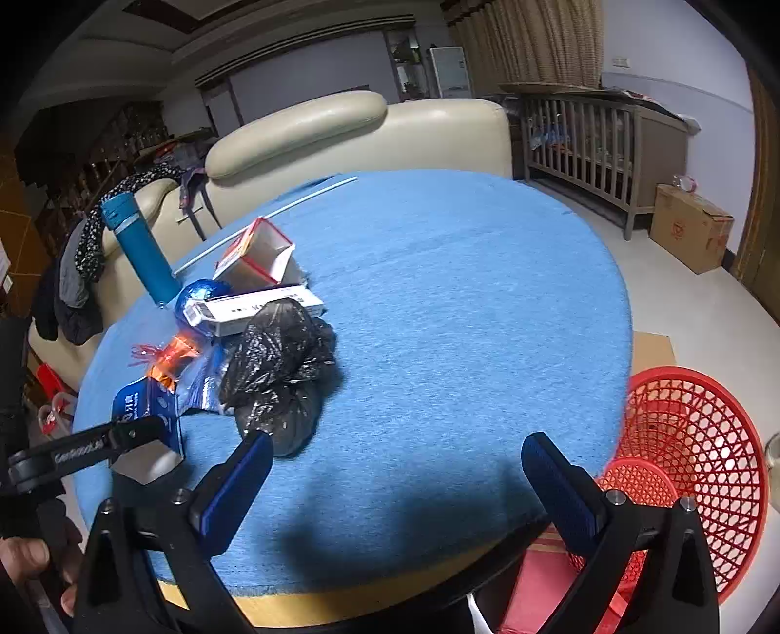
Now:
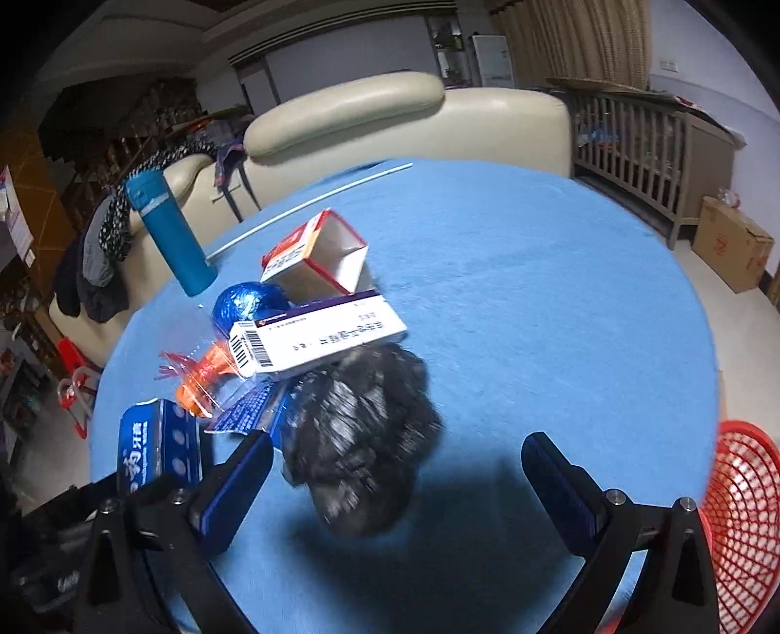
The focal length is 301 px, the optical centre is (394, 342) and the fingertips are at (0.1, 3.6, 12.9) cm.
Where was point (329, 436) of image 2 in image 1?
[243, 367]
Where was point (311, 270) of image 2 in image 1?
[248, 267]
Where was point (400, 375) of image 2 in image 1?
[299, 323]
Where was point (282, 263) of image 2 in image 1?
[227, 263]
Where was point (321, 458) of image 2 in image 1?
[238, 384]
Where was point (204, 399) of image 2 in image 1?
[169, 379]
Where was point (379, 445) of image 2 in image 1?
[279, 369]
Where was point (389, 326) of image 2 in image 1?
[308, 301]
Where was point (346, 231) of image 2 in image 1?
[276, 233]
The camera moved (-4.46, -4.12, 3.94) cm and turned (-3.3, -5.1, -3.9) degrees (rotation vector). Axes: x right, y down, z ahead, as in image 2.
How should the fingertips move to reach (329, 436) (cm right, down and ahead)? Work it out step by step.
Same point in image 1: (243, 367)
Lens distortion: small
Corrected for the turn = (243, 367) rotated by (3.3, 5.1, 3.9) degrees = (275, 340)
Shift in y = 340 − 436 = -96 px
Pixels from centre = 340 − 342 = -2 px
Depth = (focal length × move down − pixels from centre × move ahead) ÷ shift = (301 × (-4.12) − (-2) × 3.94) ÷ (-96) = (-1240.12 − (-7.88)) ÷ (-96) = -1232.24 ÷ (-96) = 12.8 cm
Right of the camera ≈ -2.9 cm
Down from the camera ≈ 4.2 cm
Offset = (right, down, depth) − fingertips = (-2.9, 4.2, 12.8) − (0.1, 3.6, 12.9) = (-3.0, 0.6, -0.1) cm
If I closed now, would that point be between the fingertips? maybe
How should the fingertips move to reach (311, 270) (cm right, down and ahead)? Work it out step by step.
Same point in image 1: (248, 267)
Lens distortion: too large to triangulate
Estimated depth ≈ 20.5 cm
Right of the camera ≈ -5.9 cm
Down from the camera ≈ -5.2 cm
Offset = (right, down, depth) − fingertips = (-5.9, -5.2, 20.5) − (0.1, 3.6, 12.9) = (-6.0, -8.8, 7.6) cm
If I closed now, would that point be between the fingertips? no
